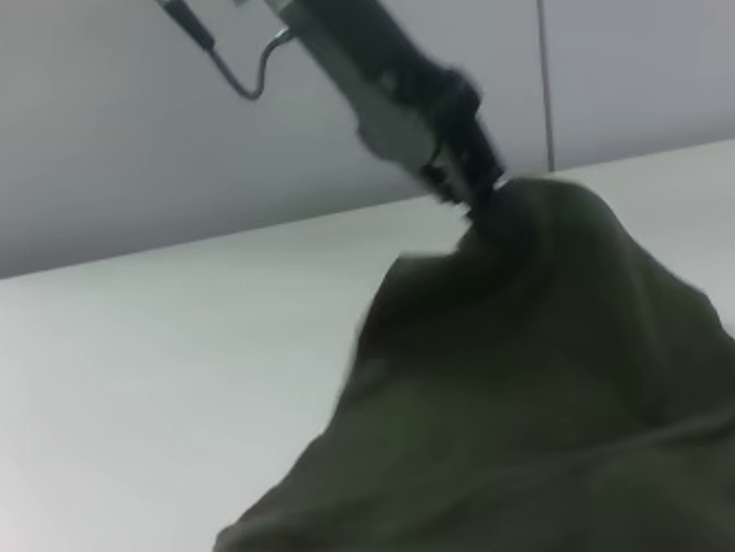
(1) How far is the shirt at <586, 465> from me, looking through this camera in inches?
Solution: 20.4
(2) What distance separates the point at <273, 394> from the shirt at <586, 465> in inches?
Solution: 6.4
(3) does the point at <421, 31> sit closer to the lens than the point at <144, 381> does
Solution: no
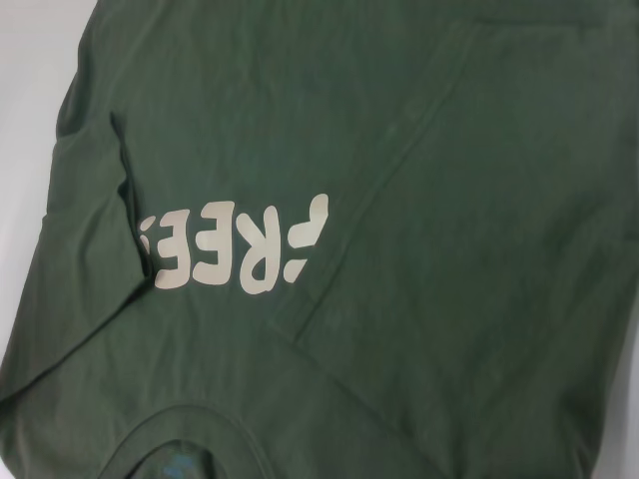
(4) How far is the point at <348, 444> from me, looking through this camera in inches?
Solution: 11.2
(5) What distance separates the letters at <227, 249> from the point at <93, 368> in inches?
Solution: 5.8
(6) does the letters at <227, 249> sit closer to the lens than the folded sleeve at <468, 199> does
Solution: no
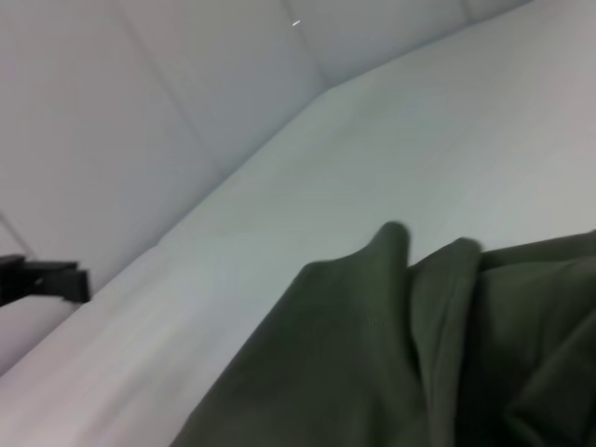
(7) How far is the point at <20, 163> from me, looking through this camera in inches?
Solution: 34.3
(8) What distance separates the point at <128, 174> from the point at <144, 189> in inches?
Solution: 1.5
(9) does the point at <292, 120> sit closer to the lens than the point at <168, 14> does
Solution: no
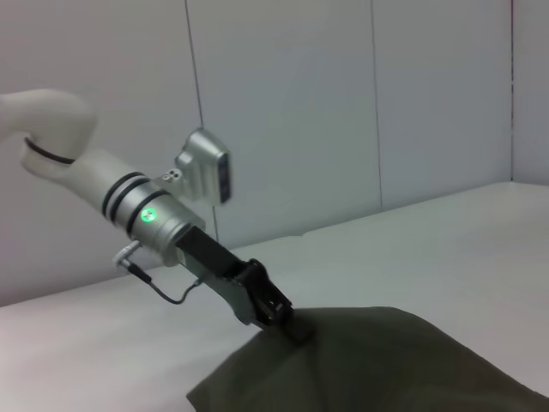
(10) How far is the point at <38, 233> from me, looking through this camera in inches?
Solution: 32.8
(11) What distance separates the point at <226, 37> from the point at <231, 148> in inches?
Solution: 7.5
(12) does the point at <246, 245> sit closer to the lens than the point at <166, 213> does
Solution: no
